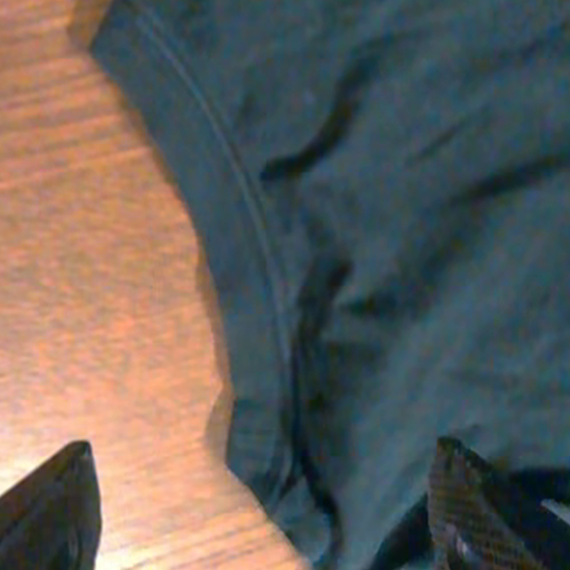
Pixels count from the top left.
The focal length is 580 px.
My fingers vs the T-shirt at (492,137): how far apart, left to right? Answer: It's 7.7 cm right.
Tool tip moves 8 cm along its heading. Still short of the T-shirt at (492,137) afterwards? True or false? Answer: True.
